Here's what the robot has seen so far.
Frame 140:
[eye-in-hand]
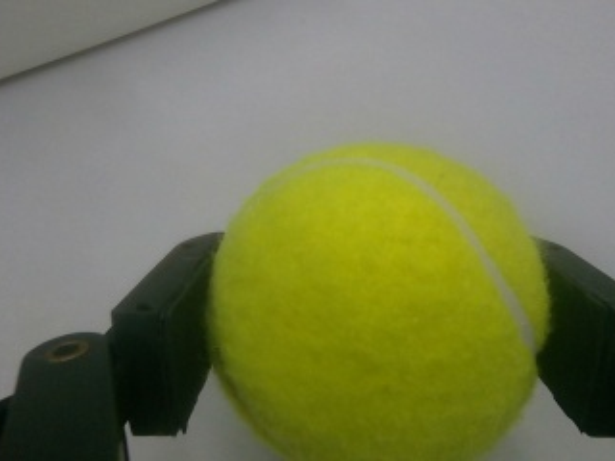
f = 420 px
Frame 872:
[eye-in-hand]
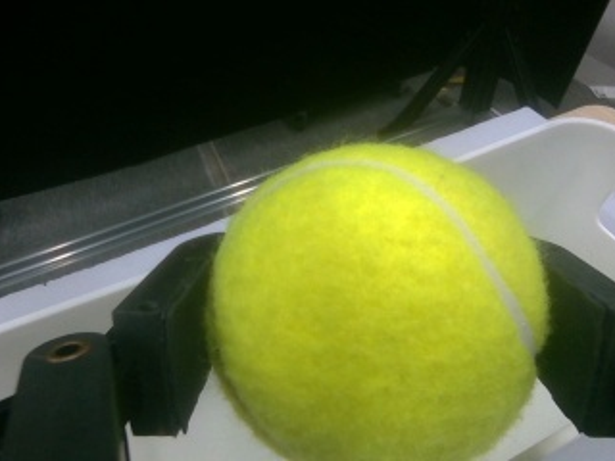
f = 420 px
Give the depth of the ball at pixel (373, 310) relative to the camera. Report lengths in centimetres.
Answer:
6.8
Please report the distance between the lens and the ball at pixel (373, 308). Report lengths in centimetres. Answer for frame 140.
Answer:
6.6
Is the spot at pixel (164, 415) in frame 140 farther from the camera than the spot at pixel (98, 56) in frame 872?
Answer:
No
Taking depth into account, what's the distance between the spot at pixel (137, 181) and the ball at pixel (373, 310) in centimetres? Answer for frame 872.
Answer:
134.1
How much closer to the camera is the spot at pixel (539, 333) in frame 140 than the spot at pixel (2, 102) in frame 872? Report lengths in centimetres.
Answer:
82.3
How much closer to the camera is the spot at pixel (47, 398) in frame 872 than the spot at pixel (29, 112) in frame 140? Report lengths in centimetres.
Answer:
14.3
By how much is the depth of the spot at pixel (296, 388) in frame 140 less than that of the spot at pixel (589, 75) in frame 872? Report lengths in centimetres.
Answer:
152.1
